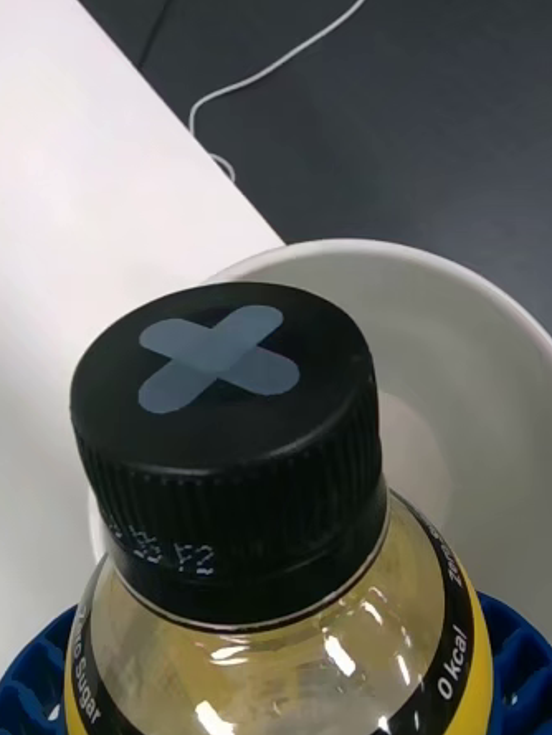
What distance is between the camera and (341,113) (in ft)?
4.467

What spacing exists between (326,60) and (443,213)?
1.392ft

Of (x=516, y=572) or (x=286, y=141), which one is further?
(x=286, y=141)

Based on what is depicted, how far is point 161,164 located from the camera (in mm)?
551

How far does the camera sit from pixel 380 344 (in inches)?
14.96

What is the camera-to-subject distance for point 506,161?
4.267ft

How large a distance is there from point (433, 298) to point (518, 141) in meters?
1.174

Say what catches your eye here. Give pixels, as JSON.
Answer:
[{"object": "plastic bottle", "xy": [271, 644]}]

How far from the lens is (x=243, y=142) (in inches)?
54.16

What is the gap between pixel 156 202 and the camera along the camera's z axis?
1.788 feet

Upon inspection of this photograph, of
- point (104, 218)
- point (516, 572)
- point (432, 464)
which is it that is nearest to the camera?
point (516, 572)

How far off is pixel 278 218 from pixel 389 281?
107.3cm

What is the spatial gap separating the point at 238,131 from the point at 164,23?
0.320 m

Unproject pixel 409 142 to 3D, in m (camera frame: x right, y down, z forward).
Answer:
(0.272, -0.459, 1.332)

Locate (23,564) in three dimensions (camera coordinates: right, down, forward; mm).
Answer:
(-195, 153, 502)

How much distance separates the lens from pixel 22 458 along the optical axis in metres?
0.518

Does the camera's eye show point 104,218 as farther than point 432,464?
Yes

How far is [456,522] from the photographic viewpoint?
1.405 ft
